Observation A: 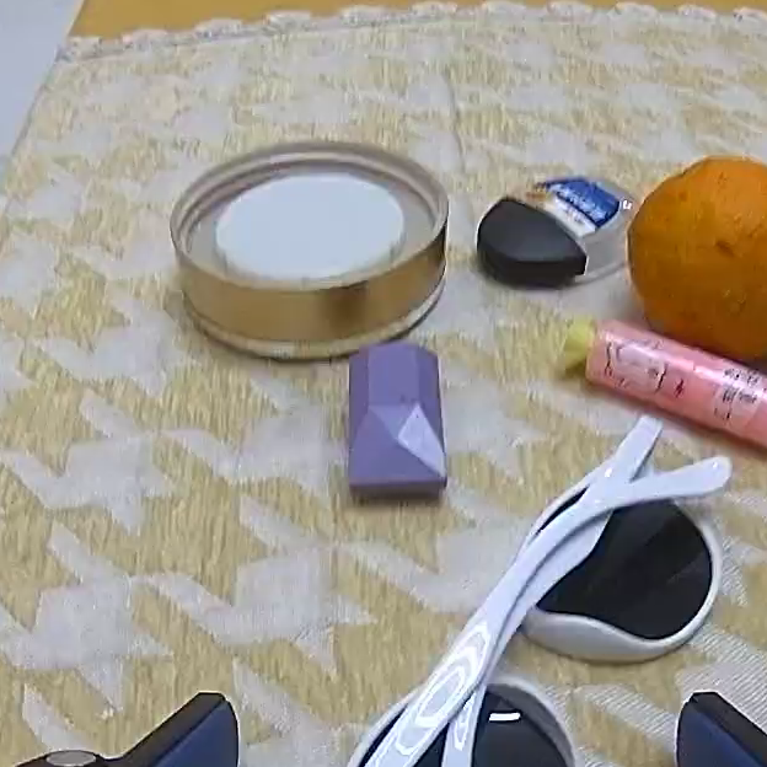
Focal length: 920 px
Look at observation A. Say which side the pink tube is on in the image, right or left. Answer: right
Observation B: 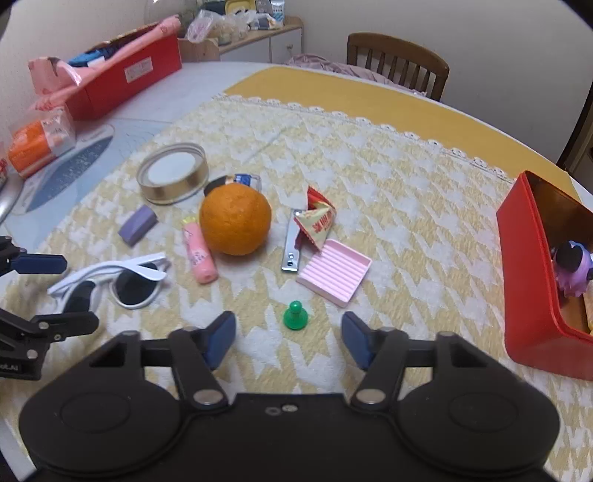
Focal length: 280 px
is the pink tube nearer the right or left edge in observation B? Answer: left
